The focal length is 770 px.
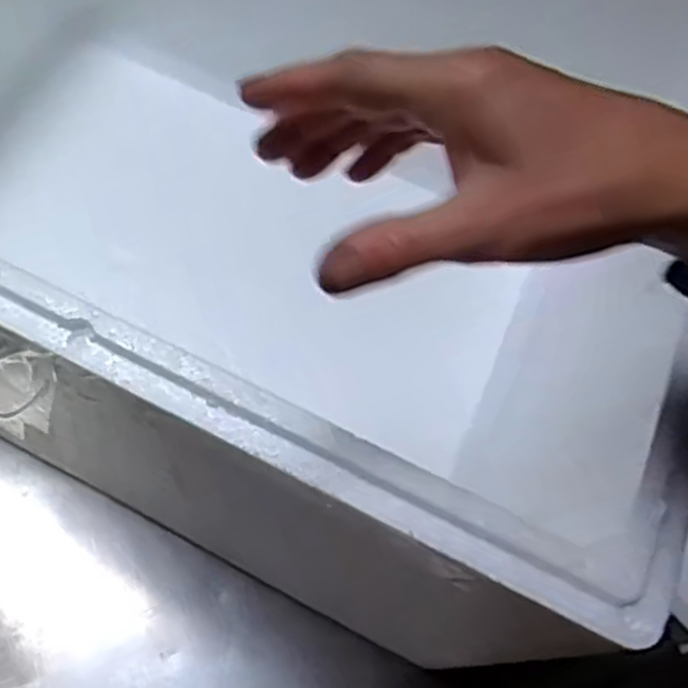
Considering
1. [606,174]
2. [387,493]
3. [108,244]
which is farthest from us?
[108,244]

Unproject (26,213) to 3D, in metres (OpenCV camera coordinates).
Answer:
(-0.290, -0.119, 0.654)

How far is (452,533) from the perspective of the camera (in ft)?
1.164

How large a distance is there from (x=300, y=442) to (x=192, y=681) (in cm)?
28.3

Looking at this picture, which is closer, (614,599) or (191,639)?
(614,599)

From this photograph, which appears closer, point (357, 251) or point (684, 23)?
point (357, 251)

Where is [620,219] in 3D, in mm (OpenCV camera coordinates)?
(79, -38, 257)

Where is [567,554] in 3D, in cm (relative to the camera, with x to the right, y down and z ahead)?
(8.9, 8.9, 35.7)

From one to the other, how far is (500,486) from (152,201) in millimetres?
382

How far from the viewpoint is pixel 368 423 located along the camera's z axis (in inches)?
26.57

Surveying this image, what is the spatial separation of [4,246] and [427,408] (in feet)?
1.298

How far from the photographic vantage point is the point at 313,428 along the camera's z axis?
0.352 m

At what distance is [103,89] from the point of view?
2.144 feet

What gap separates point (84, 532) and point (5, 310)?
25.8 centimetres

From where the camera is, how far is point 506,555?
35.6 cm

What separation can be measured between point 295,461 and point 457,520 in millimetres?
73

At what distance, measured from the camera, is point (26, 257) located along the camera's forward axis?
2.162ft

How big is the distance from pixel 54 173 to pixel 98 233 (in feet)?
0.222

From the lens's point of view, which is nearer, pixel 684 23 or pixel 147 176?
pixel 684 23

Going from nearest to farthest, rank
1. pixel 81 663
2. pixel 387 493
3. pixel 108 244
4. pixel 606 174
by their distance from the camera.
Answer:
pixel 606 174 → pixel 387 493 → pixel 81 663 → pixel 108 244

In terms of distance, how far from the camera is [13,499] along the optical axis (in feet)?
1.785

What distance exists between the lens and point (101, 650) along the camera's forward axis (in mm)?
524

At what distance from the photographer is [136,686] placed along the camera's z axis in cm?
52.3
